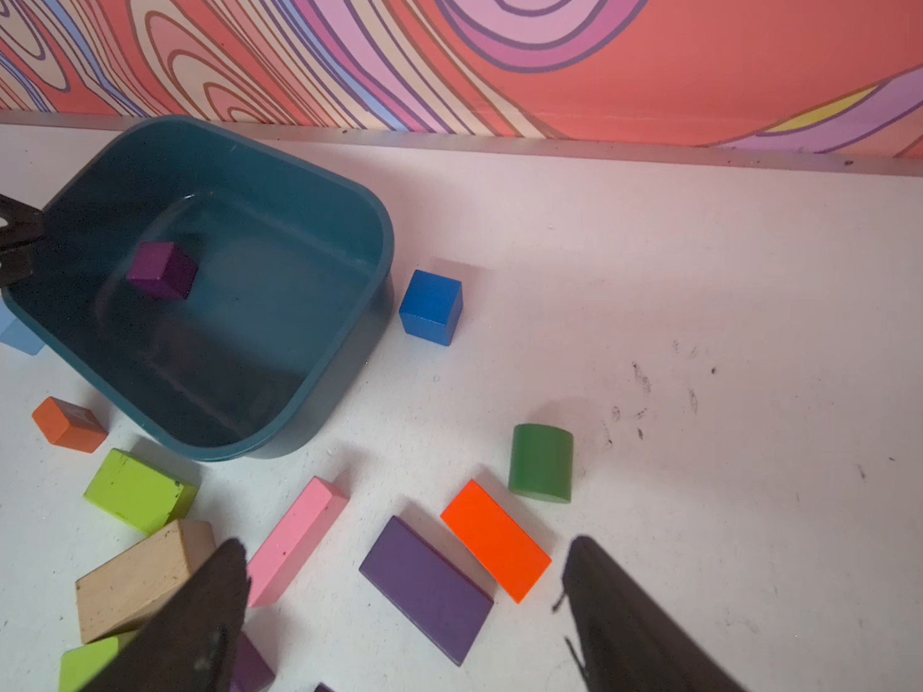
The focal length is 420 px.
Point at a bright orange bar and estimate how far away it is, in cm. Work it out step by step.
Location: (497, 540)
Edge pixels: (477, 559), (515, 522)
Apparent span = sqrt((515 - 477)^2 + (559 - 522)^2) = 53 px
Physical span: about 2.5 cm
Depth = focal length * physical span / apparent span = 420 * 2.5 / 53 = 19.8 cm
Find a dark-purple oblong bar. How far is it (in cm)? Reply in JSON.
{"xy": [426, 589], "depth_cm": 20.5}
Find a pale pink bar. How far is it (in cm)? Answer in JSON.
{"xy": [296, 540], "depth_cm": 21.0}
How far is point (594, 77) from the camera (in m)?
0.301
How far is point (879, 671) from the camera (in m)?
0.174
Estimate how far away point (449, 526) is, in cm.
21.4
